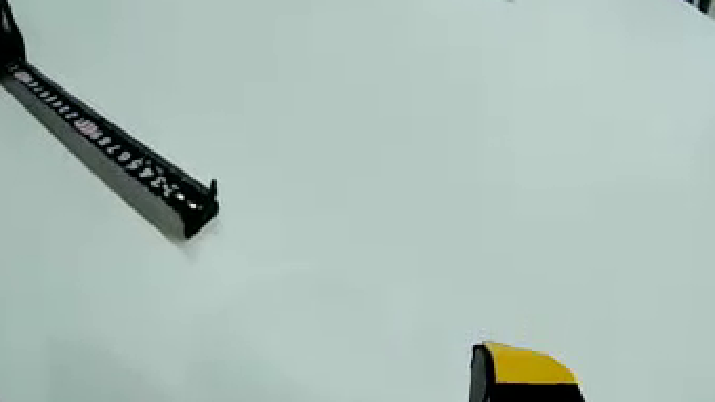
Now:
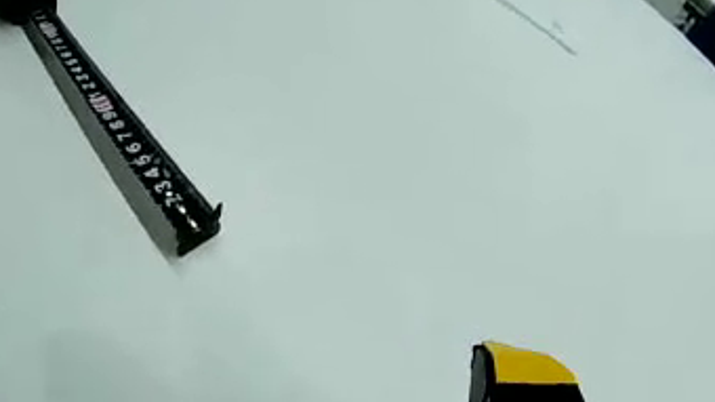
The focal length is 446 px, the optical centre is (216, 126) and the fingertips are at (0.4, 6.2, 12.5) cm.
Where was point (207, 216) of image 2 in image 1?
[205, 196]
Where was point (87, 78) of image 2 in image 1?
[68, 109]
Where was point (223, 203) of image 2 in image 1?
[216, 181]
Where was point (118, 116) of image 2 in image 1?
[105, 134]
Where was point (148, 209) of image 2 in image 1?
[148, 203]
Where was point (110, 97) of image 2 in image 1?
[93, 120]
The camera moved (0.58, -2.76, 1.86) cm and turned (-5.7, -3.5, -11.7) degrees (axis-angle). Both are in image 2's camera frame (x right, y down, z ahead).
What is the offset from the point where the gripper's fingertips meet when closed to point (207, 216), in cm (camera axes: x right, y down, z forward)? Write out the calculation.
Match in image 1: (205, 196)
Lens distortion: small
With the camera's turn undone = (205, 196) rotated by (5.7, 3.5, 11.7) degrees = (223, 150)
Disparity in y = 150 - 216 = -66 px
Pixels from centre = 150 - 126 = 24 px
Depth = (focal length × move down - pixels from centre × move ahead) / disparity = (446 × (-2.76) - 24 × 1.86) / (-66) = (-1230.96 - 44.64) / (-66) = -1275.6 / (-66) = 19.3 cm
Right of the camera = (x - centre x) × depth / focal length = (207 - 216) × 19.3 / 446 = -0.4 cm
Down from the camera = (y - centre y) × depth / focal length = (216 - 126) × 19.3 / 446 = 3.9 cm
Offset = (right, down, depth) - fingertips = (-0.4, 3.9, 19.3) - (0.4, 6.2, 12.5) = (-0.8, -2.3, 6.8) cm
Between the fingers? no
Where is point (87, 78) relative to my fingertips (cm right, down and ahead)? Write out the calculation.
Match in image 1: (68, 109)
Lens distortion: small
With the camera's turn undone = (68, 109) rotated by (5.7, 3.5, 11.7) degrees = (107, 38)
Disparity in y = 38 - 78 = -40 px
Pixels from centre = 38 - 126 = -88 px
Depth = (focal length × move down - pixels from centre × move ahead) / disparity = (446 × (-2.76) - (-88) × 1.86) / (-40) = (-1230.96 - (-163.68)) / (-40) = -1067.28 / (-40) = 26.7 cm
Right of the camera ≈ -8.0 cm
Down from the camera ≈ -2.9 cm
Offset = (right, down, depth) - fingertips = (-8.0, -2.9, 26.7) - (0.4, 6.2, 12.5) = (-8.4, -9.1, 14.2) cm
Between the fingers? no
